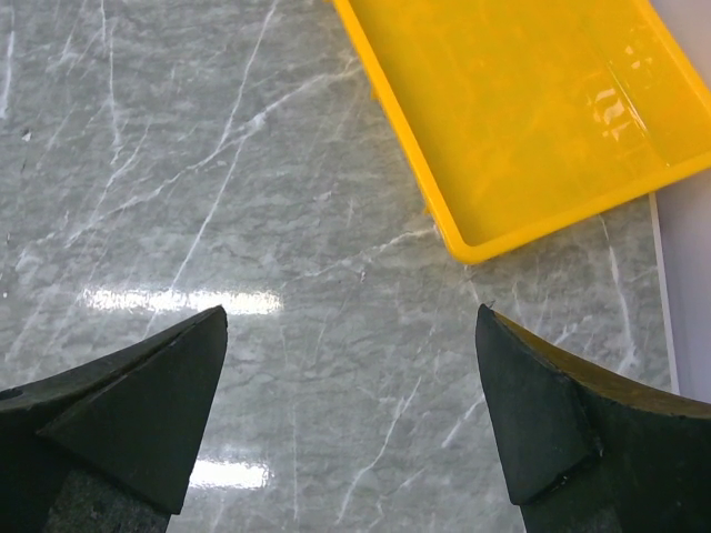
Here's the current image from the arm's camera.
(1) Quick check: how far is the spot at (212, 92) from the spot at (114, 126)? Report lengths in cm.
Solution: 10.2cm
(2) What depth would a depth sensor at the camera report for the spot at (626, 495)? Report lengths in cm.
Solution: 6.5cm
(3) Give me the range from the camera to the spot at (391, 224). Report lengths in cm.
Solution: 39.8cm
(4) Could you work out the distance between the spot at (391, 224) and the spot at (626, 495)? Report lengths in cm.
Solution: 34.1cm
